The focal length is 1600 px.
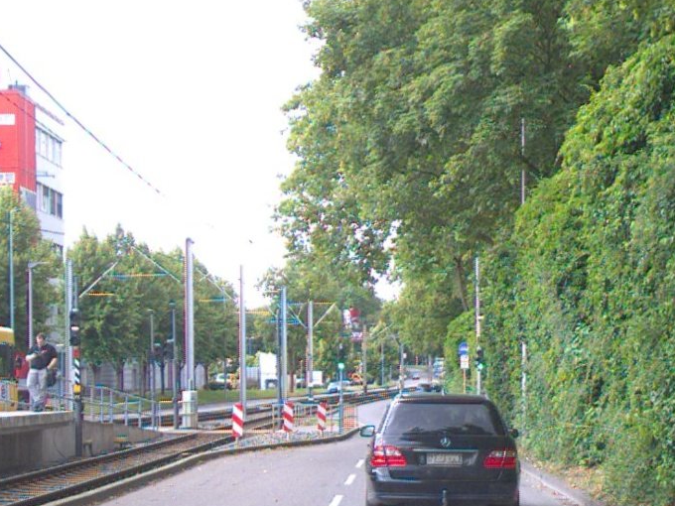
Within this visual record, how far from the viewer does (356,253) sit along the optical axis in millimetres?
49212

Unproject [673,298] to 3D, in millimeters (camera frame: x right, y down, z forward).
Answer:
(3433, 435, 16194)

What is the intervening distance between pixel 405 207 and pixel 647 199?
92.6ft

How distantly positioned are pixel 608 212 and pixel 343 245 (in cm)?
2987

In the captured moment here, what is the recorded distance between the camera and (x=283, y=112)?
5197cm

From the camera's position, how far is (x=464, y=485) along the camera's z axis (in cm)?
1705

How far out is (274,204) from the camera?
50.9 metres

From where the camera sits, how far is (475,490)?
17032 millimetres

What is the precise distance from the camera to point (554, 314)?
88.7 ft

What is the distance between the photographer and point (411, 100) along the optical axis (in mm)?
32241

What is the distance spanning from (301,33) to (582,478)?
14.8 metres

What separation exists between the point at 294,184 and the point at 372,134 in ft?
51.4

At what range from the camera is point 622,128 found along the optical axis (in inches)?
714

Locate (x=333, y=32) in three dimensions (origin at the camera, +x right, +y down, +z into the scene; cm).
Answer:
(-7, -450, 3500)

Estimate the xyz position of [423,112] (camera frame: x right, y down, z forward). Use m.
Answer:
(1.79, -2.75, 33.25)

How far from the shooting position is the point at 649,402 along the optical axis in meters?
18.2
